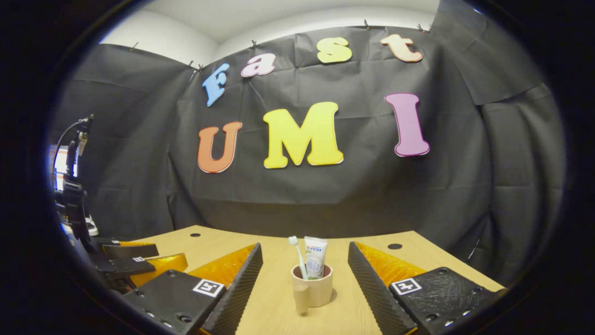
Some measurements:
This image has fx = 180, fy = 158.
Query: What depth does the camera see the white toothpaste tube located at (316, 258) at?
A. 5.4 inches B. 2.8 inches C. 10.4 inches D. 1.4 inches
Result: C
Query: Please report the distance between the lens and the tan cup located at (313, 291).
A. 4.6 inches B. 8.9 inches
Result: B
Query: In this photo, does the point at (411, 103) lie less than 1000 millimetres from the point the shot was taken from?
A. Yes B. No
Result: A
